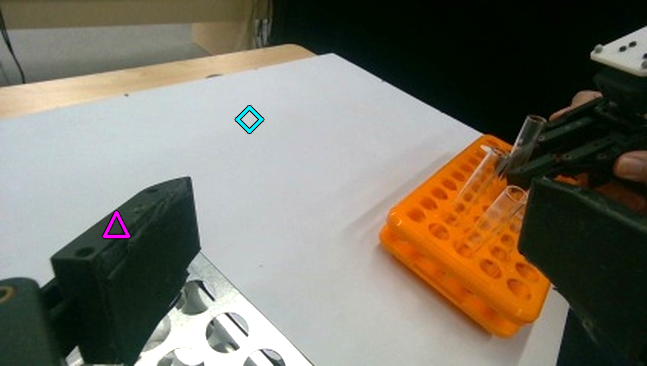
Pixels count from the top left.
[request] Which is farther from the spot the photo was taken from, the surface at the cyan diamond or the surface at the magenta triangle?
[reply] The surface at the cyan diamond.
